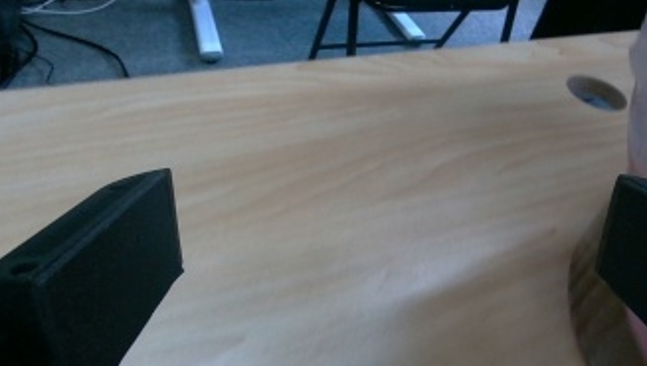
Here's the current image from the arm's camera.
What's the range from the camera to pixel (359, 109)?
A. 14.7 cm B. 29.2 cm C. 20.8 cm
B

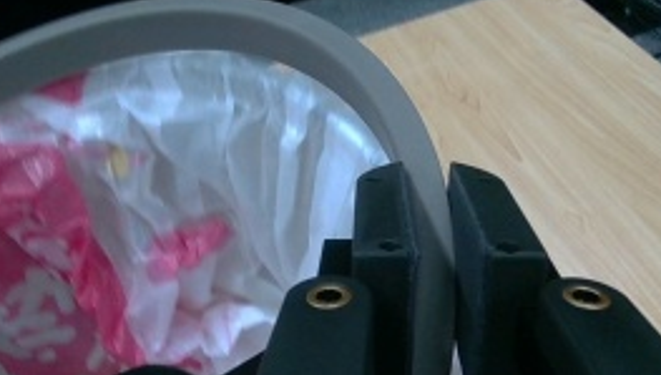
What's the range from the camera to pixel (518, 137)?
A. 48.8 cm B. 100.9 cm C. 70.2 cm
A

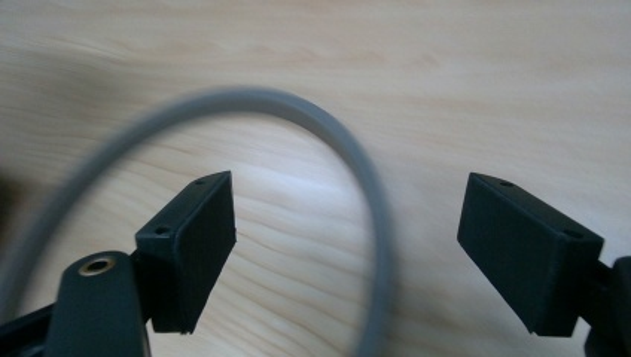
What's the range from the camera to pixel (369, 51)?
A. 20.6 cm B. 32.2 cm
A

